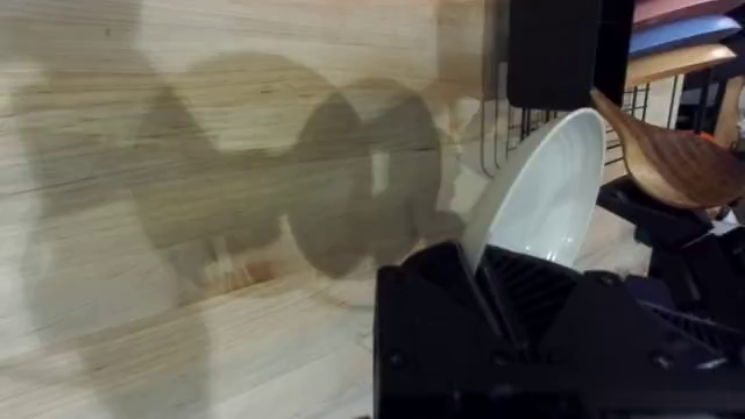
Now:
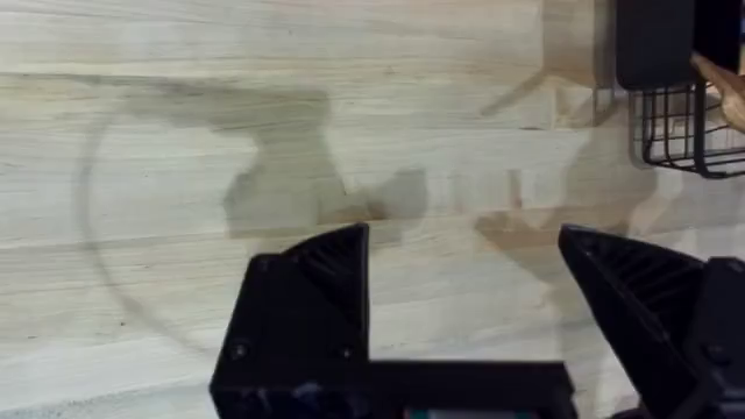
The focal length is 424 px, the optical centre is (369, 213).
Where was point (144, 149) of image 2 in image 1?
out of view
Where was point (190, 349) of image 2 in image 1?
out of view
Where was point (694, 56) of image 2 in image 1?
[587, 87]
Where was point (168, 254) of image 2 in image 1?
out of view
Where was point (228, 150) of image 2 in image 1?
[11, 230]
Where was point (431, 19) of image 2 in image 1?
[316, 17]
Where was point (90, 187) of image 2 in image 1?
out of view
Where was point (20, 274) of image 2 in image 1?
out of view
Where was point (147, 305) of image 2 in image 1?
out of view
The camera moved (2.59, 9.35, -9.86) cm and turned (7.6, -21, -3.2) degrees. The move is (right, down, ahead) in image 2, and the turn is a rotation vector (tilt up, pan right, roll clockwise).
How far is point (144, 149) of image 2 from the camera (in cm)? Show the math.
Match in image 1: out of view, so can't triangulate
Depth ≈ 36.5 cm
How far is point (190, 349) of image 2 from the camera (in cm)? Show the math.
Match in image 1: out of view, so can't triangulate
Depth ≈ 39.6 cm
